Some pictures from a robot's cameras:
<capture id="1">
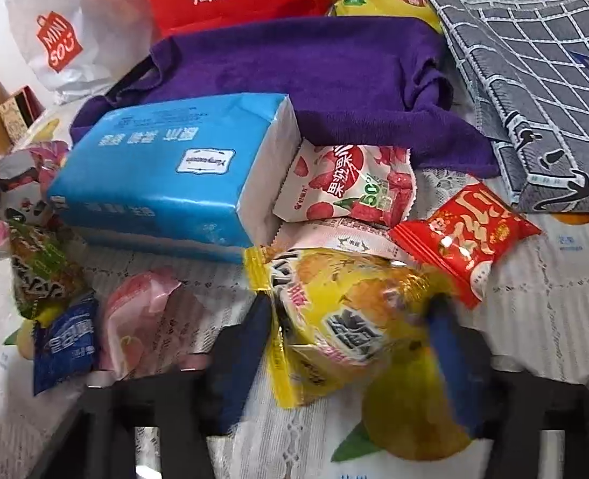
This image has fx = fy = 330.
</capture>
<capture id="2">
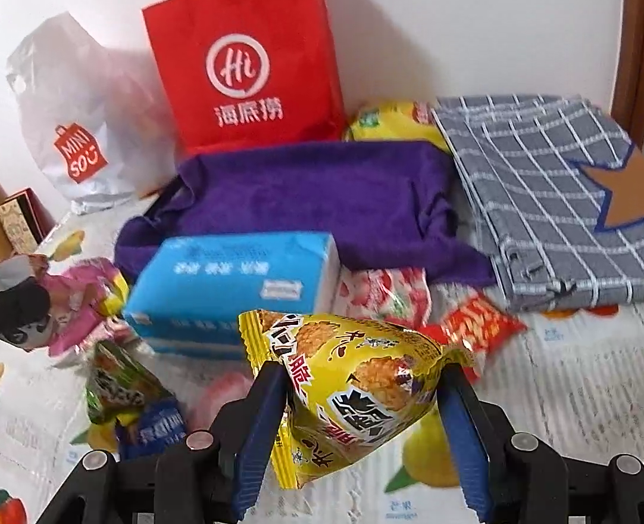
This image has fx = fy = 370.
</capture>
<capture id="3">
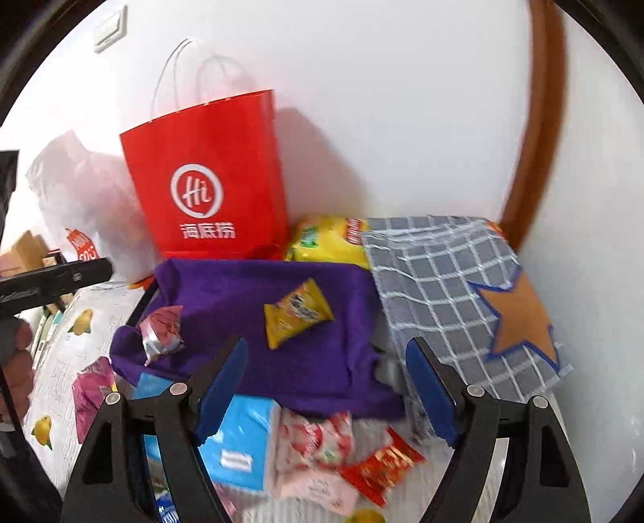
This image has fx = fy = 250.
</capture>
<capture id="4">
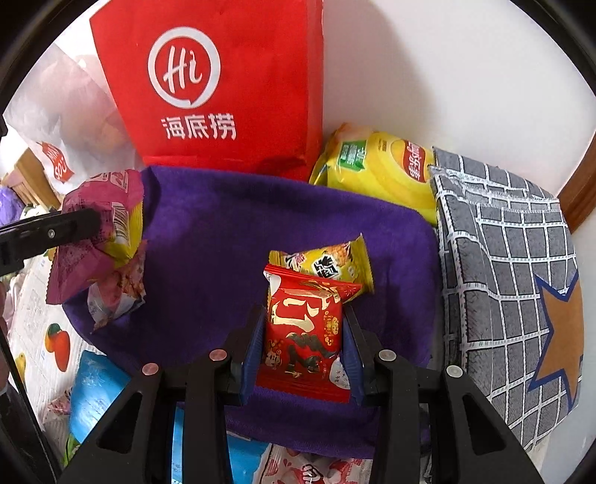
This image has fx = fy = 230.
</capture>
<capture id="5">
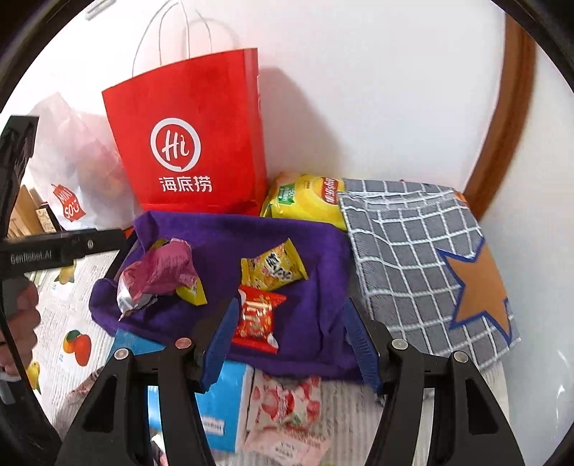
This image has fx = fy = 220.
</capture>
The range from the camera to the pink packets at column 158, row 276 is 8.3 inches.
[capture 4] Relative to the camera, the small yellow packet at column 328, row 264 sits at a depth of 5.7 inches.
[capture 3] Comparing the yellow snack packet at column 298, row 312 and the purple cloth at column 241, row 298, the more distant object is the purple cloth.
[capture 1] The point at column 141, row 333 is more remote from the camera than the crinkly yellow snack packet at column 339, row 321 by 1.9 inches.
